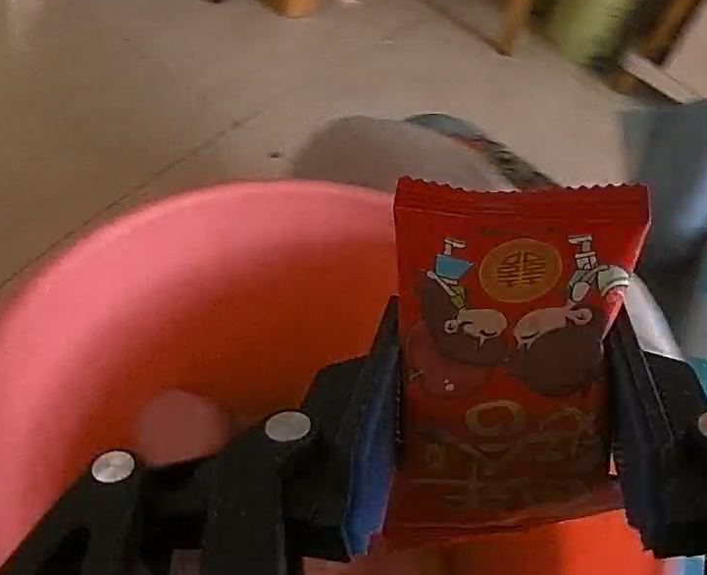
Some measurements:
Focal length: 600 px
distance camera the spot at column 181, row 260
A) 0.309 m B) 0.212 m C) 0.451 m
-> B
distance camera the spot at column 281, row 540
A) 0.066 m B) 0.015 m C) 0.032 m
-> A
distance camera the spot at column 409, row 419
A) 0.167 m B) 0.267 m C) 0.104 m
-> C
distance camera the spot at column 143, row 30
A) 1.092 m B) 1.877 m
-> A
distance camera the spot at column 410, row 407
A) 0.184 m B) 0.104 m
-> B
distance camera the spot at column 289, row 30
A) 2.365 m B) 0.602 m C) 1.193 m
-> C
